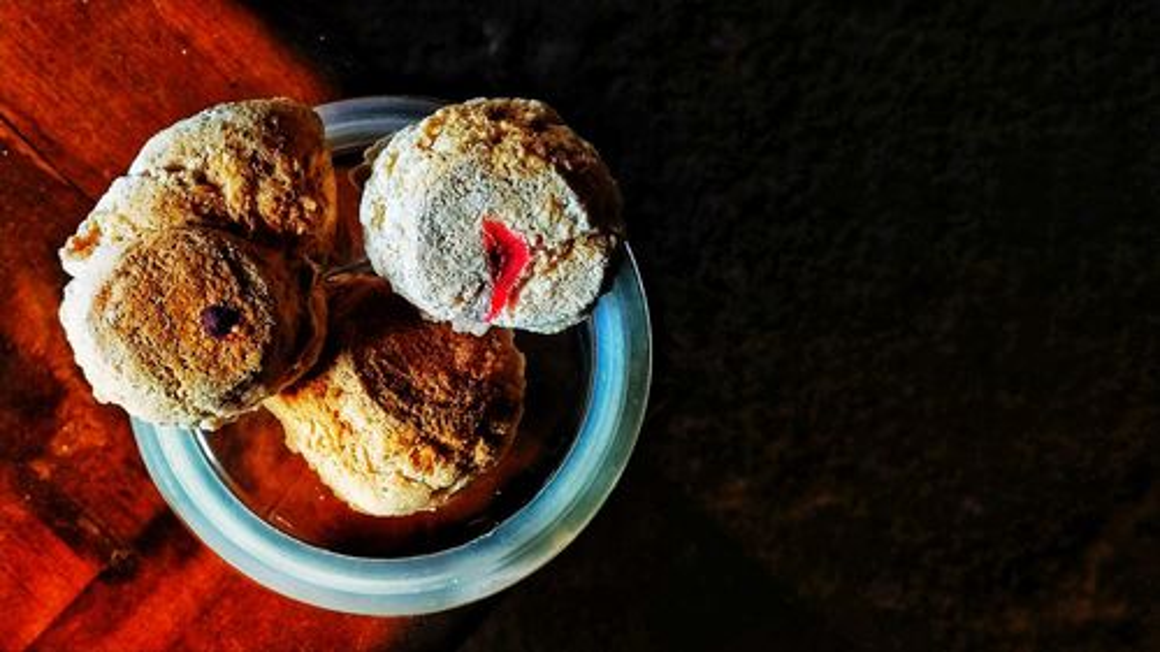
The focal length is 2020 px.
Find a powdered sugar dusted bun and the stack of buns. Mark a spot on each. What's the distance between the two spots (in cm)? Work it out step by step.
Powdered sugar dusted bun: at (223, 182), depth ≈ 51.4 cm
Stack of buns: at (316, 332), depth ≈ 52.4 cm
Difference in the image plane ≈ 4.4 cm
Depth difference = 52.4 - 51.4 = 1.0 cm
Distance = √(difference in the image plane² + depth difference²) = √(4.4² + 1.0²) = 4.5 cm
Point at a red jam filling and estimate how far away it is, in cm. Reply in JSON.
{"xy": [504, 263], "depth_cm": 50.7}
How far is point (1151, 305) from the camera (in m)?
0.74
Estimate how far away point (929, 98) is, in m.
0.73
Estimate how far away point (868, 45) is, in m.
0.73
